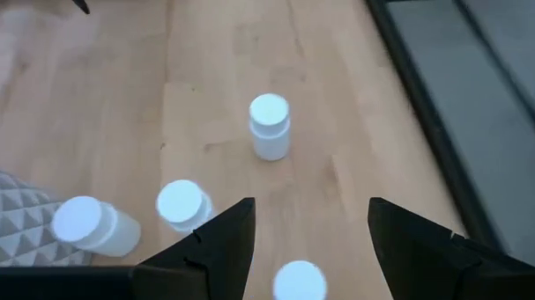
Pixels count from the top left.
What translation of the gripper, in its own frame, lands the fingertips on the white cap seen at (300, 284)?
right 0.3 centimeters; down 10.6 centimeters; forward 7.1 centimeters

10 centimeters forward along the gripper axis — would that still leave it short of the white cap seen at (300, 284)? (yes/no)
no

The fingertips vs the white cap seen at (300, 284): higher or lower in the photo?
higher

